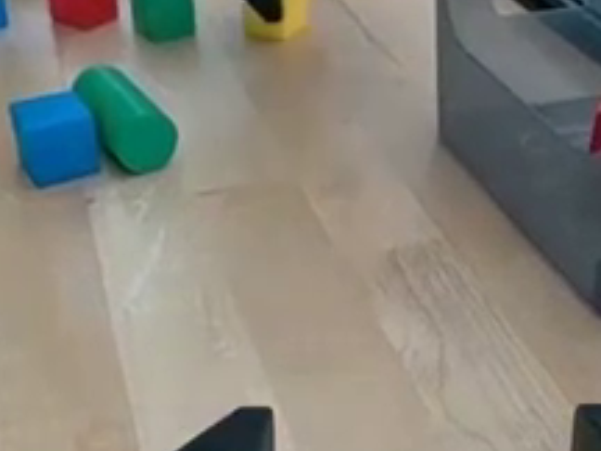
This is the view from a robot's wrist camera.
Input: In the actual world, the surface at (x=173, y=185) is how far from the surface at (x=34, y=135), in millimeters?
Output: Approx. 64 mm
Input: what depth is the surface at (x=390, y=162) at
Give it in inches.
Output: Approx. 17.1 in
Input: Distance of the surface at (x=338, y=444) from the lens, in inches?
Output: Approx. 11.2 in
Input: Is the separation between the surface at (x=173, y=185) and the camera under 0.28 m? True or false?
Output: False
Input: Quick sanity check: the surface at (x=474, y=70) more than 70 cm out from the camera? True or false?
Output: False
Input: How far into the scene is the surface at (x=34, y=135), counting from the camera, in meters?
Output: Approx. 0.402 m
